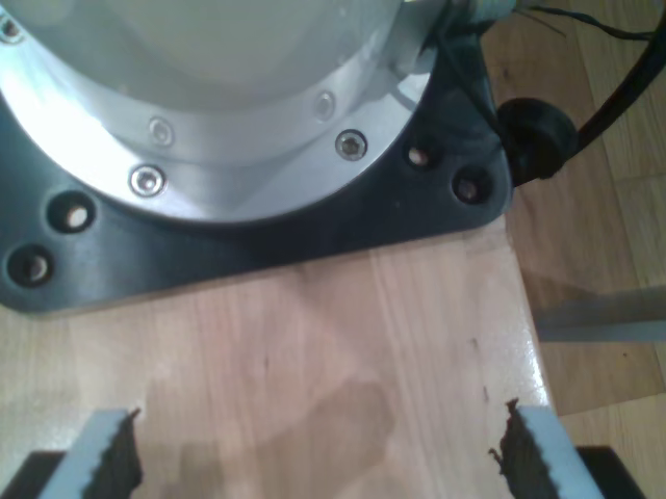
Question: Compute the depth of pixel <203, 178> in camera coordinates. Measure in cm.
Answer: 16.7 cm

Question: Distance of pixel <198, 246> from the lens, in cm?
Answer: 17.6 cm

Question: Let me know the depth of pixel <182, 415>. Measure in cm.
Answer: 17.3 cm

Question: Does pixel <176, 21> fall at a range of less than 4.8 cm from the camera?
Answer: No

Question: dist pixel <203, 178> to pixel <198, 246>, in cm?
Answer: 2.0 cm

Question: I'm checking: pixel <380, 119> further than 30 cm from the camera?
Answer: No

